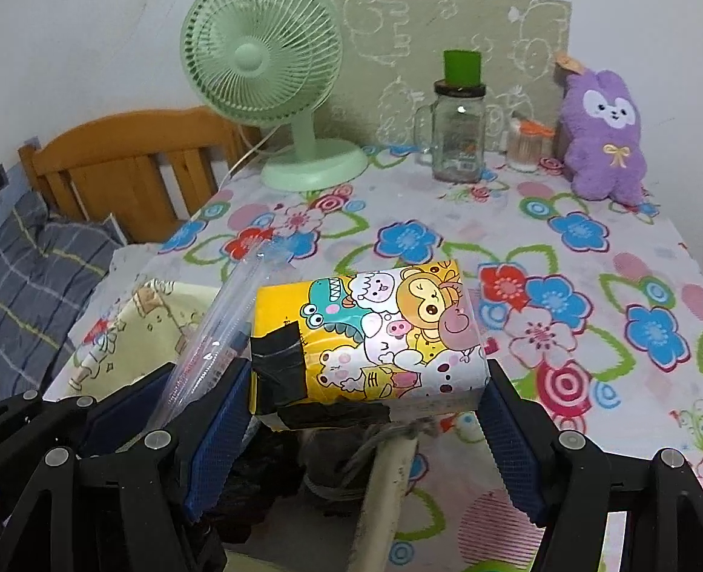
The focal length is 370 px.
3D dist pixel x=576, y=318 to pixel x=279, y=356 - 0.296 metres.
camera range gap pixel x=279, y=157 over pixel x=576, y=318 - 0.291 metres.
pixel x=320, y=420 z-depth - 0.112 metres.
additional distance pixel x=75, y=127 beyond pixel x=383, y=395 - 0.633 metres.
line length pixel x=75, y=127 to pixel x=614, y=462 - 1.150 metres.
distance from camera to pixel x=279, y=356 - 0.117 metres.
